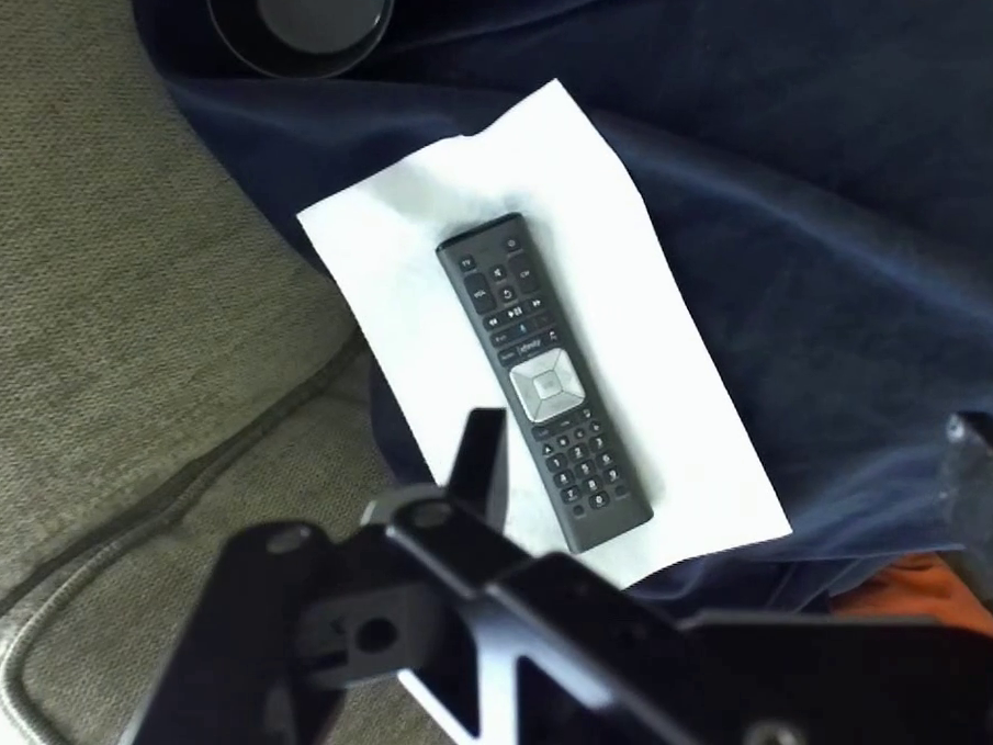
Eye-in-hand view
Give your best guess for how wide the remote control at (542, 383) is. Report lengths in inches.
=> Somewhere near 1.8 inches.
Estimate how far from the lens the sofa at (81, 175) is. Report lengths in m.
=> 0.383 meters or so.
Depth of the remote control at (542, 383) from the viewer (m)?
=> I'd say 0.442 meters.
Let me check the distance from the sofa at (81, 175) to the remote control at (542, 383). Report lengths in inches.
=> Approximately 9.7 inches.
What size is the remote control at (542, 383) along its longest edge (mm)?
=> 190 millimeters, roughly.
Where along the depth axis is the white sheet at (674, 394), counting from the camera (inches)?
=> About 17.6 inches from the camera.
